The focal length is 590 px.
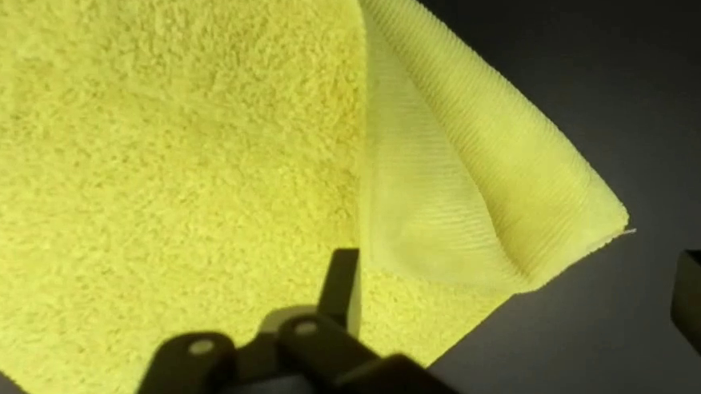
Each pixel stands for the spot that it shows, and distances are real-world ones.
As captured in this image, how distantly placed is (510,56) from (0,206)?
0.17 meters

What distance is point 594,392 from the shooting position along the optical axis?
24.3cm

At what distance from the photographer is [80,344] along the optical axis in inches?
8.54

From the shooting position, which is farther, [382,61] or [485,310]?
[485,310]

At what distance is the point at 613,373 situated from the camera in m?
0.24

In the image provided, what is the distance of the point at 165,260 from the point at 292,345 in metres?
0.11

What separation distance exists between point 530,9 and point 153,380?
156mm

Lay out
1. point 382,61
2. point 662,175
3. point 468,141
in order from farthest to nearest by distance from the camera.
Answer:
point 662,175, point 468,141, point 382,61

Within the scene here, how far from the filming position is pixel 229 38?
0.574 feet

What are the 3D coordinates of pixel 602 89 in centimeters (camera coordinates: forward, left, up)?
(19.8, -8.9, 3.8)

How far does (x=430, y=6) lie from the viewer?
18.6 centimetres

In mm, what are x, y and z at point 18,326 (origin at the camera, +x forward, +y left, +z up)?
(213, 112, -44)

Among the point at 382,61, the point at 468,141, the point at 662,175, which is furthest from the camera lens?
the point at 662,175

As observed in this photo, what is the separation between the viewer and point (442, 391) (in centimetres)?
8.9

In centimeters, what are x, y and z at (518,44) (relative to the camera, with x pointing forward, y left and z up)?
(19.1, -5.6, 5.1)

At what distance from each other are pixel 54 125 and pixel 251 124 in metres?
0.06

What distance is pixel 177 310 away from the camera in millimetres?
214

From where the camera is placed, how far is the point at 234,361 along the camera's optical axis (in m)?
0.11

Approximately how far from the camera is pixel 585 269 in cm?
22.2

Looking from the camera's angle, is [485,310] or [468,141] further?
[485,310]

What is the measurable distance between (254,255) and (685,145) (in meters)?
0.16

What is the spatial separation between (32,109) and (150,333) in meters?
0.08

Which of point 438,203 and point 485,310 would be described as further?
point 485,310
